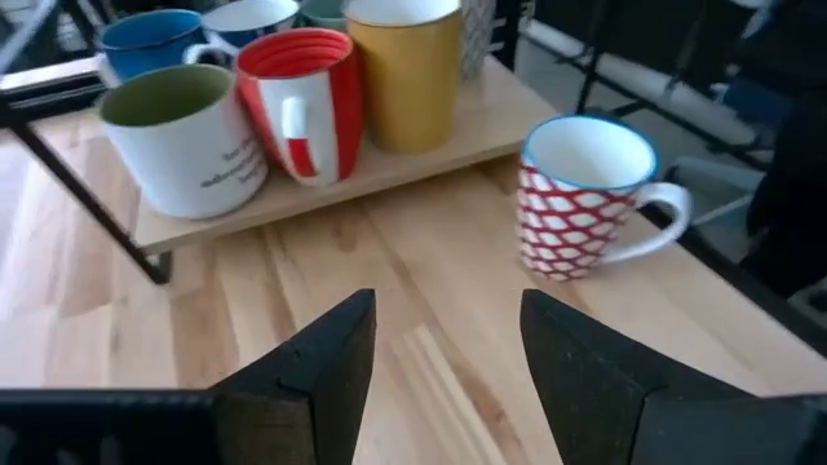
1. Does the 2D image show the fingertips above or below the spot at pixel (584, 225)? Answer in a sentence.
The fingertips appear below the spot at pixel (584, 225) in the 2D image.
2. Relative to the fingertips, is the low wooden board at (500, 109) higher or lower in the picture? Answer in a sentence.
In the picture, the low wooden board at (500, 109) appears higher than the fingertips.
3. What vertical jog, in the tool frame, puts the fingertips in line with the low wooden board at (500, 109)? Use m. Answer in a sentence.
The TCP, moving up or down in the gripper's own frame to center on the low wooden board at (500, 109), needs to go 0.031 metres up.
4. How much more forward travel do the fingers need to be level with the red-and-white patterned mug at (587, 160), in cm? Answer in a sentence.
The forward distance from the fingertips along the gripper's pointing direction to the red-and-white patterned mug at (587, 160) is 22.3 centimetres.
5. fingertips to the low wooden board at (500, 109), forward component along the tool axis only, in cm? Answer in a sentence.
Along where the gripper points, the separation between its tips and the low wooden board at (500, 109) is 35.7 centimetres.
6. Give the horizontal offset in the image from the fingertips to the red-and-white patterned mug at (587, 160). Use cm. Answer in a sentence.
Taken left-right from the claw, the red-and-white patterned mug at (587, 160) is located 12.0 centimetres to the right.
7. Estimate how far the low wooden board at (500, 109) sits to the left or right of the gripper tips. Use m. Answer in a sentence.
With respect to the gripper tips, the lateral displacement of the low wooden board at (500, 109) is 0.076 metres to the right.
